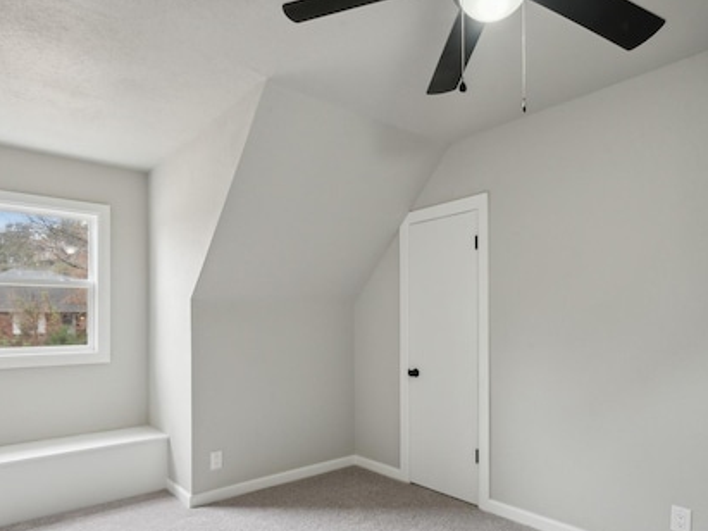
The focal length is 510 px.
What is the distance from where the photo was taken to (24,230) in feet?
12.2

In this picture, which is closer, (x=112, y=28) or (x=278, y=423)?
(x=112, y=28)

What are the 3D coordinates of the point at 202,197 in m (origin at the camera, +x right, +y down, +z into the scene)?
(-0.98, -0.43, 3.35)

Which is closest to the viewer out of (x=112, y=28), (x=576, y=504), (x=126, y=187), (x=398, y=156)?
(x=112, y=28)

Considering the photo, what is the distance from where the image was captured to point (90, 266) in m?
3.96

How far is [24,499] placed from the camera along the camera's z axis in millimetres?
3053

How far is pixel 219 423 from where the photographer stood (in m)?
3.49

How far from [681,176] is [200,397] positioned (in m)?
3.07

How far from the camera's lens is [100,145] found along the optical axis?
3.59 m

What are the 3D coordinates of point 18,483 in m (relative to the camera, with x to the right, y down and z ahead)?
(-2.05, 1.34, 3.04)

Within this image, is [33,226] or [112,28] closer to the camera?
[112,28]

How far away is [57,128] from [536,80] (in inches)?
112

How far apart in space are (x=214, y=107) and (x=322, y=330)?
1.88m

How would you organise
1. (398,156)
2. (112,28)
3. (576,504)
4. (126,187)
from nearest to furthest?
(112,28) → (576,504) → (398,156) → (126,187)

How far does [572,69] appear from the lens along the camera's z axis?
2.60 meters

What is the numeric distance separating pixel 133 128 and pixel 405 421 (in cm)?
273

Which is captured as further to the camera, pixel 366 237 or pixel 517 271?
pixel 366 237

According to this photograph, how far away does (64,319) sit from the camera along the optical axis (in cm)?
381

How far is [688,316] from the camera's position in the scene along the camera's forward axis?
2.42 meters

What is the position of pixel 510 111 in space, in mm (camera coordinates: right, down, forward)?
(924, -898, 3095)

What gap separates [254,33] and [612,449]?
105 inches

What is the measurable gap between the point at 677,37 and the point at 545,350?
65.0 inches

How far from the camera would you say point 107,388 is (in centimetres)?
388
